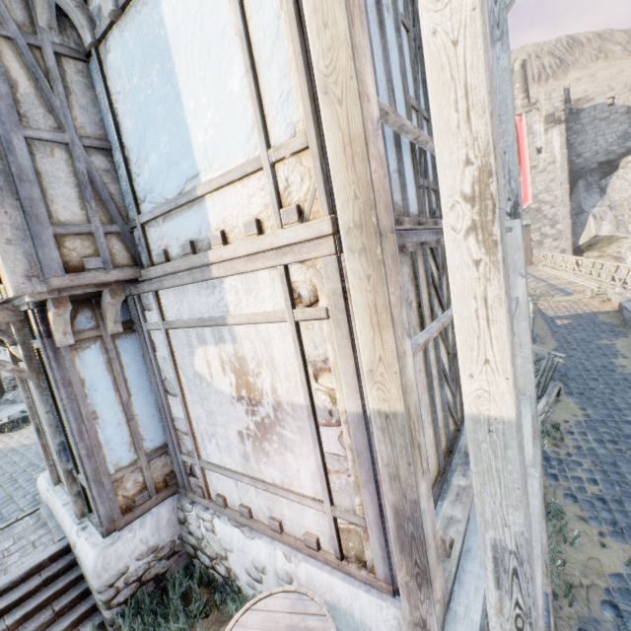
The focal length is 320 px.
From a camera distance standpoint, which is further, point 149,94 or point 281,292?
point 149,94

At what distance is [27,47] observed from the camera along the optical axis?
9.85 feet

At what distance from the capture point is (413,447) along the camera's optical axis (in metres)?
2.07

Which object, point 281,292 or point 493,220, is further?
point 281,292

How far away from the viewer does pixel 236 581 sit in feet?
12.4

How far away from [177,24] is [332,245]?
2.31 m

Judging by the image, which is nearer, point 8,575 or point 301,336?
point 301,336

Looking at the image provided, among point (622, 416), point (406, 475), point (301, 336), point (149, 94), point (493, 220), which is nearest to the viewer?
point (493, 220)

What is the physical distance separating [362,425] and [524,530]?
110cm

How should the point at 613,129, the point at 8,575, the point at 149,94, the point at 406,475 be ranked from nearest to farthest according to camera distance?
the point at 406,475 < the point at 149,94 < the point at 8,575 < the point at 613,129

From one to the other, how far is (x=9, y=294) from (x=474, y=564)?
501 cm

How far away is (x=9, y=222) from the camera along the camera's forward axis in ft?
9.56

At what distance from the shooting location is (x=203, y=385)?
3.59m

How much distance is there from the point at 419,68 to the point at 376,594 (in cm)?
582

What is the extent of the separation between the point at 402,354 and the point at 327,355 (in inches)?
26.4

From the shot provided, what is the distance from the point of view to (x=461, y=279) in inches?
64.6

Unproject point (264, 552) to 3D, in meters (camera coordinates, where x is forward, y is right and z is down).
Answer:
(3.35, -0.54, 2.52)

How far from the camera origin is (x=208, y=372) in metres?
3.47

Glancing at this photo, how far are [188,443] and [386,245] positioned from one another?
12.0 feet

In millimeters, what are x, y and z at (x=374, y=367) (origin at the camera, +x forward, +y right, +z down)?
(2055, 382, 337)

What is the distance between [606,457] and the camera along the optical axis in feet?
23.9

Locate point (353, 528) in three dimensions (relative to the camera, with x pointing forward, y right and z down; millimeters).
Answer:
(2771, 333, 1875)

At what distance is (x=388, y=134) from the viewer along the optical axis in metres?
3.08
